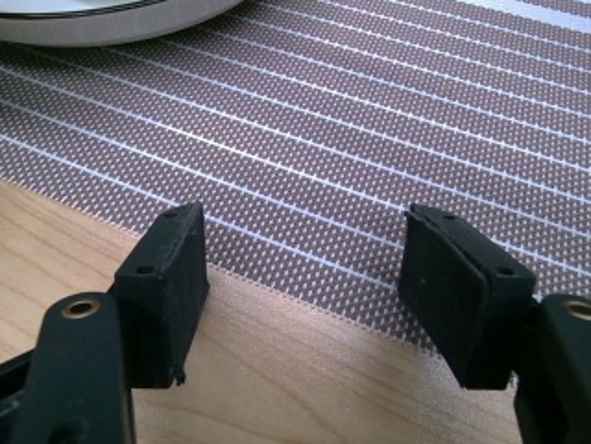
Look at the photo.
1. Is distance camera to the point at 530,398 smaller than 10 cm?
yes
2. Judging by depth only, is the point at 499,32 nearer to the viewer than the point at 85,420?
no
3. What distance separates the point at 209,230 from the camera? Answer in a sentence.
I'd say 11.4 cm.
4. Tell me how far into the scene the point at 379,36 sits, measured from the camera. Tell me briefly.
Maybe 16.1 cm.
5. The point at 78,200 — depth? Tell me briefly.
Approximately 11.5 cm.
